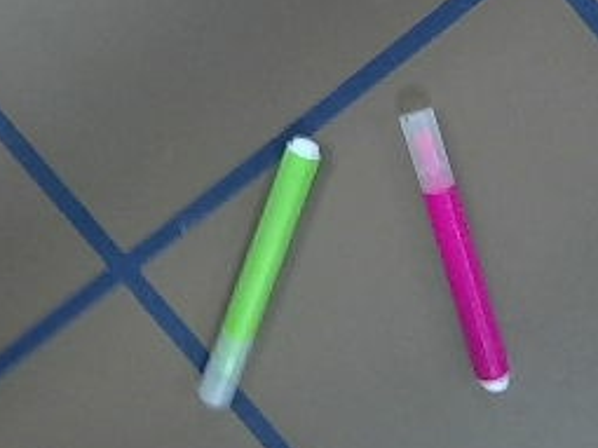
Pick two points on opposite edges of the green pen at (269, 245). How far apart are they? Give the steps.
Real size ≈ 13.4 cm
Edge pixels: (211, 406), (308, 139)
Apparent size = √((308 − 211)² + (406 − 139)²) = 284 px
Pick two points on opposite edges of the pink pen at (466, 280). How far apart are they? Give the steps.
Real size ≈ 13.4 cm
Edge pixels: (415, 110), (499, 389)
Apparent size = √((499 − 415)² + (389 − 110)²) = 291 px
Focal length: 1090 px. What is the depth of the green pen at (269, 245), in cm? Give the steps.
Distance = focal length × real size / apparent size = 1090 × 13.4 / 284 = 51.4 cm
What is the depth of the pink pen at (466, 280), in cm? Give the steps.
Distance = focal length × real size / apparent size = 1090 × 13.4 / 291 = 50.2 cm
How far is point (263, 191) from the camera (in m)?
0.498
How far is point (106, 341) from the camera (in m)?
0.517
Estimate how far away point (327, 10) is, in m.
0.482
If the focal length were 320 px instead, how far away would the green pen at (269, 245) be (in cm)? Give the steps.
Distance = focal length × real size / apparent size = 320 × 13.4 / 284 = 15.1 cm
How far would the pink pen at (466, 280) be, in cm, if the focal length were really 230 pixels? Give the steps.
Distance = focal length × real size / apparent size = 230 × 13.4 / 291 = 10.6 cm
